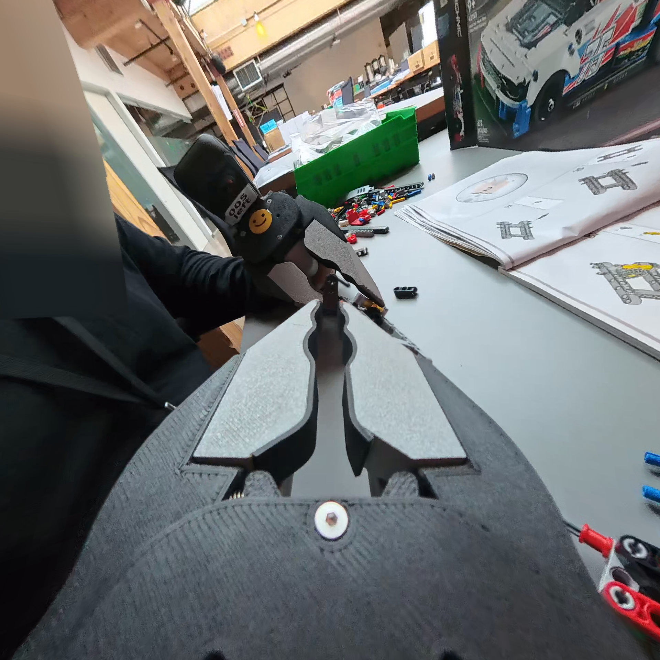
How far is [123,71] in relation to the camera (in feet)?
13.961

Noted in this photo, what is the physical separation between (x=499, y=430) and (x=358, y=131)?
2.807ft

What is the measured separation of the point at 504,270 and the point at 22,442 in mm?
380

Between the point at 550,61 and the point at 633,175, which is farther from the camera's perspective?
the point at 550,61

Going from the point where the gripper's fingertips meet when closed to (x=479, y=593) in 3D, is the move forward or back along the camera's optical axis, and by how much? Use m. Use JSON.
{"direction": "back", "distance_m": 0.111}

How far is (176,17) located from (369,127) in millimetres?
5561

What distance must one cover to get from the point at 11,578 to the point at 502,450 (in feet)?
0.909

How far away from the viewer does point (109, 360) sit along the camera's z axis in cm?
23.6

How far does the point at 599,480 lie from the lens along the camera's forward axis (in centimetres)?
12.4

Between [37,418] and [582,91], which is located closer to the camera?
[37,418]

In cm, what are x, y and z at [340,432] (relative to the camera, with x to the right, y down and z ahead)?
(0.7, 7.2, 19.6)

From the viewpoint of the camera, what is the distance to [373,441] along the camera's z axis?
0.223 feet

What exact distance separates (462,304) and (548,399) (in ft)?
0.342

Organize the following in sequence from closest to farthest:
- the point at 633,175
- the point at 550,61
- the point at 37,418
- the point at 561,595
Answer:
the point at 561,595 → the point at 37,418 → the point at 633,175 → the point at 550,61

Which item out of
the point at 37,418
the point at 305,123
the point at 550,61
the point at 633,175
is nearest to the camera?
the point at 37,418

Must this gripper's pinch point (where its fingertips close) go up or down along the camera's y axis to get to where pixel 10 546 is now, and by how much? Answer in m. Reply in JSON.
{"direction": "down", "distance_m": 0.143}

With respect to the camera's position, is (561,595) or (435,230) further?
(435,230)

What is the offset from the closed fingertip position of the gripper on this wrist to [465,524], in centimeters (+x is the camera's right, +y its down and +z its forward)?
(2.5, 4.9, -10.3)

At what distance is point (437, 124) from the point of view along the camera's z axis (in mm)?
800

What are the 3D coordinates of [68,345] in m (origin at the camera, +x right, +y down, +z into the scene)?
(-0.207, 0.013, 0.219)

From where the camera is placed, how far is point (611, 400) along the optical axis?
14.4cm

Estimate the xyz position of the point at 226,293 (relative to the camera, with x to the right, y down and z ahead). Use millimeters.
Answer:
(-149, -52, 398)

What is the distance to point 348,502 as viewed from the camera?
0.174ft

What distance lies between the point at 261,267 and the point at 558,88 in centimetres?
43.1

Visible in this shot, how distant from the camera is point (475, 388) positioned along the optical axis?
0.179 meters

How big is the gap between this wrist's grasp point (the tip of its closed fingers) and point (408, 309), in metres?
0.136

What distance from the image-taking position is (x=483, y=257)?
0.279m
